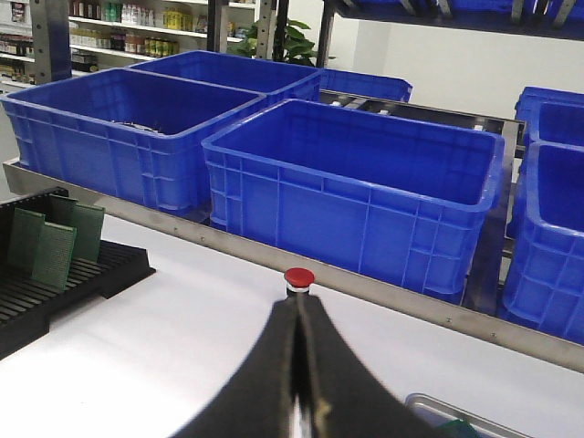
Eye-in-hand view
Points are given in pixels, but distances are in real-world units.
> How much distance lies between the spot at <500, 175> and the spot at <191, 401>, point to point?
479 mm
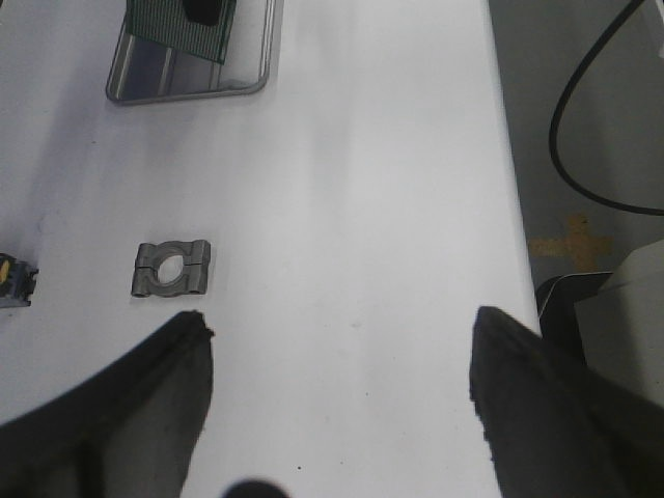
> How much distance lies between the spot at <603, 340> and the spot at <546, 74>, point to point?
780 mm
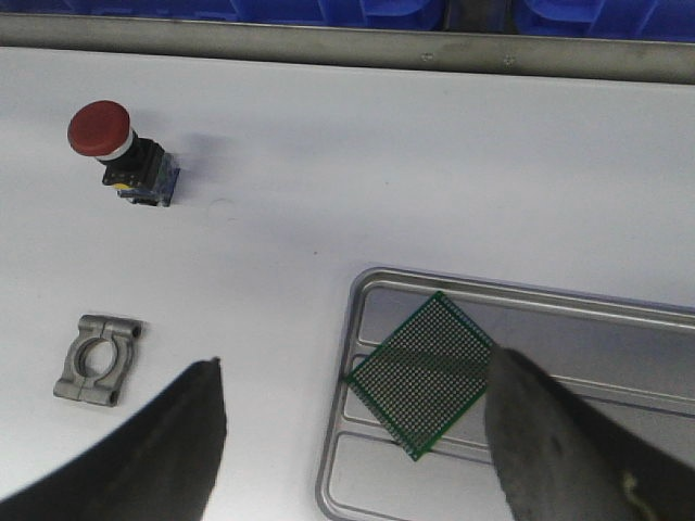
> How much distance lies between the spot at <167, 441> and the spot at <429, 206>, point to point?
281 mm
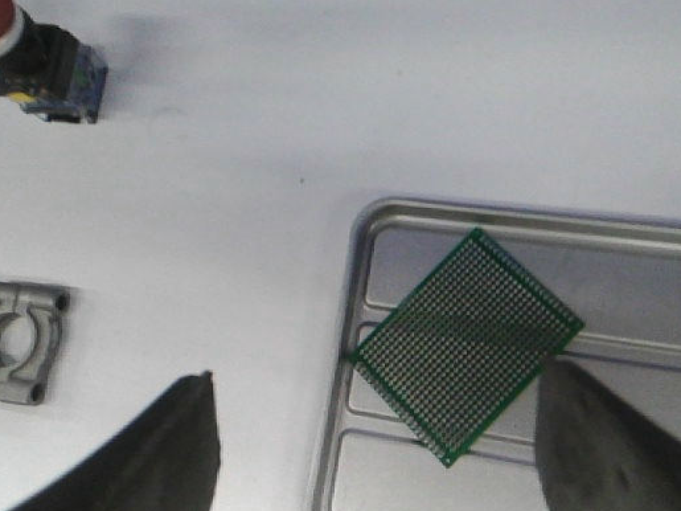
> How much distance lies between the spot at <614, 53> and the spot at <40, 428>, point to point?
305 mm
